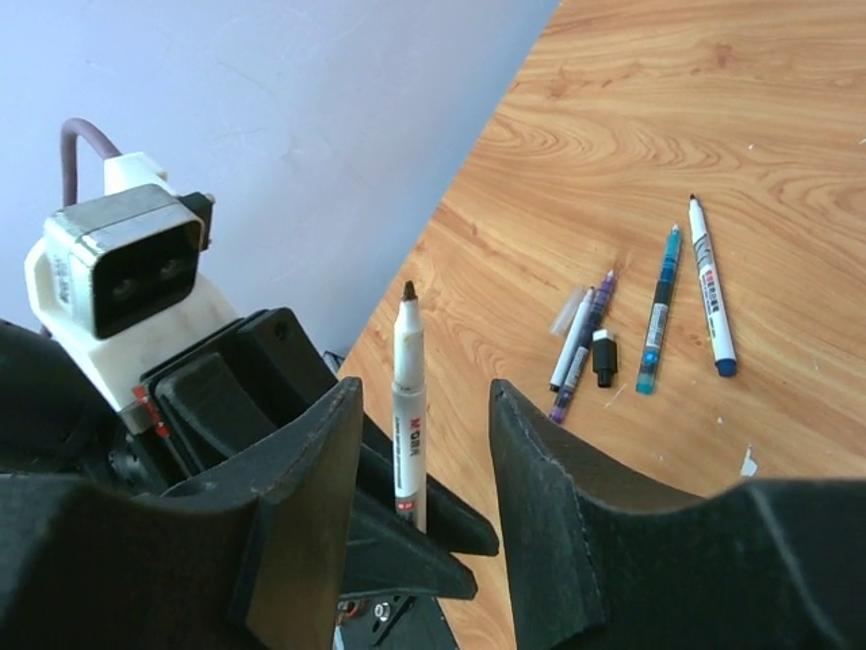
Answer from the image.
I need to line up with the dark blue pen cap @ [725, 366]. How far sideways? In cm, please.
17 centimeters right
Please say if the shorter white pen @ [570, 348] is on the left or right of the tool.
right
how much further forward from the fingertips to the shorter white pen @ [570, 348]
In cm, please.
15 centimeters
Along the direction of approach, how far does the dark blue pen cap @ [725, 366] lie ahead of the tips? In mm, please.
88 millimeters
